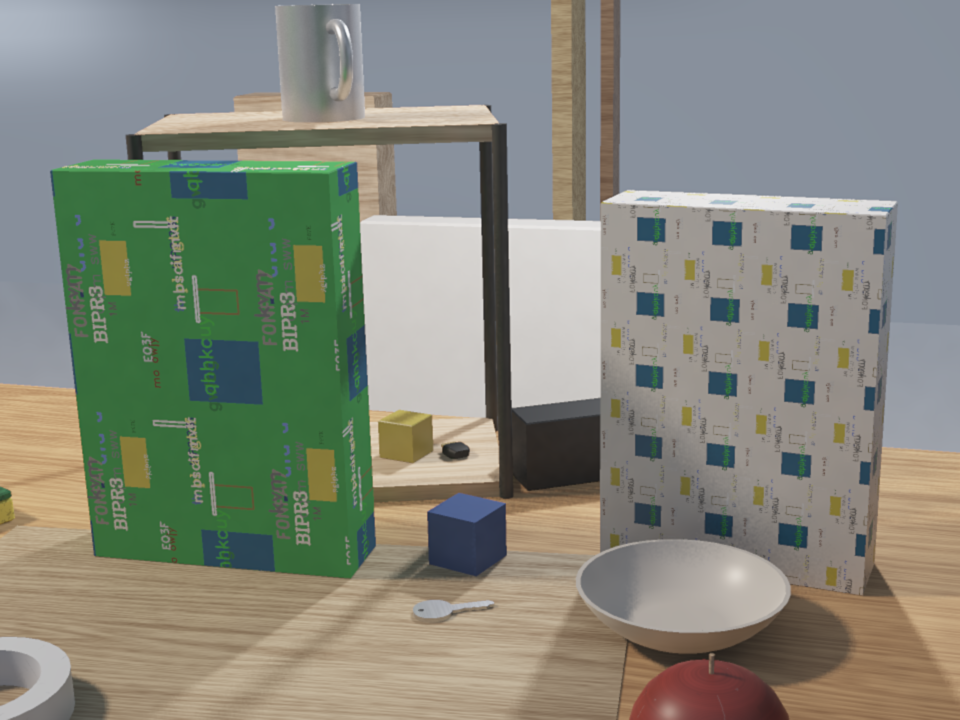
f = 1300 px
Question: Would you say the cube at (467,534) or the plug at (455,450) is farther from the camera?
Answer: The plug is further away.

Question: Would you say the mug at (320,62) or the bowl at (683,593) is farther from the camera?
Answer: The mug is further away.

Question: Would you say the surface at (848,570) or the surface at (3,326) is farther from the camera?
Answer: The surface at (3,326) is further away.

Question: What is the Euclidean distance between the surface at (717,573) and the plug at (455,450)?
Answer: 12.1 inches or so.

Question: Can you measure the mug at (320,62) to the cube at (467,534)?
Answer: Just about 15.3 inches.

